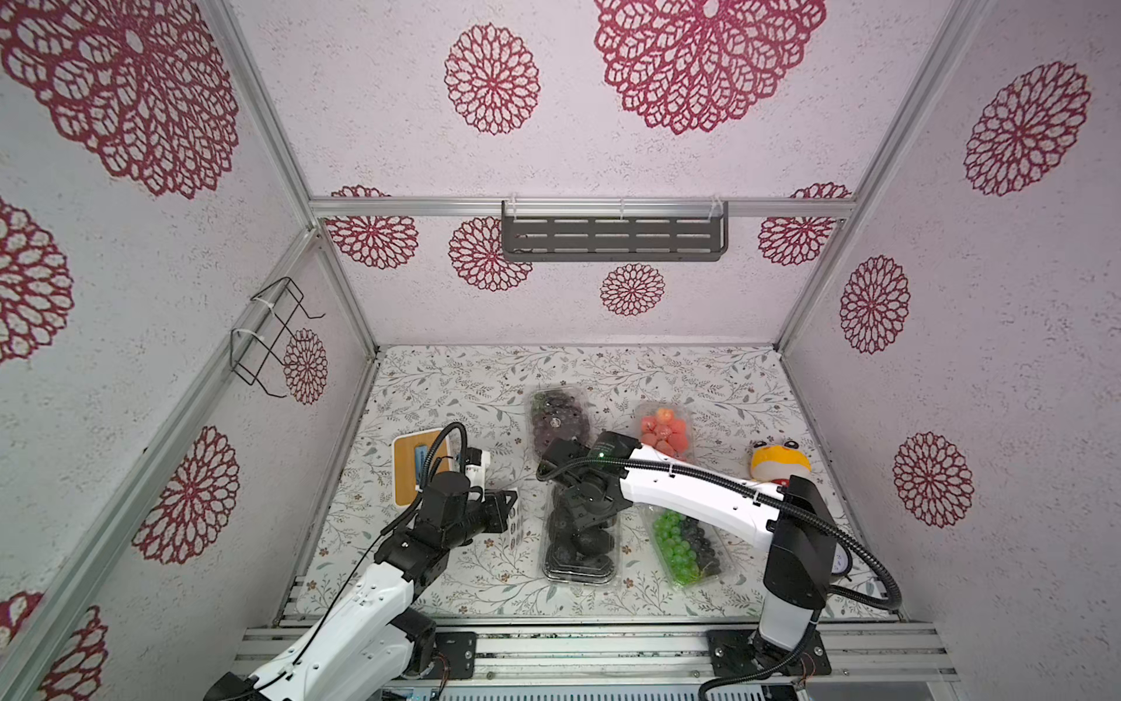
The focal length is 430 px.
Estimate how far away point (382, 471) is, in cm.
98.8
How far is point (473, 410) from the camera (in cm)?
110.2
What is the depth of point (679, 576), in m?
0.791
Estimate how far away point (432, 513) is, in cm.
62.0
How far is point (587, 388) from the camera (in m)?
1.149
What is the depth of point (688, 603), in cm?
81.3
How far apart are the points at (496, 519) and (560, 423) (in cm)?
30.1
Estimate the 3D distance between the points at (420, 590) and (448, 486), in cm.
14.1
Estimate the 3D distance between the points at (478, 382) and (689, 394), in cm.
55.7
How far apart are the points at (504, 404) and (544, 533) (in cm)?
38.5
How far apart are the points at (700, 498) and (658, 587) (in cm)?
41.1
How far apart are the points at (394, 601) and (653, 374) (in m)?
0.843
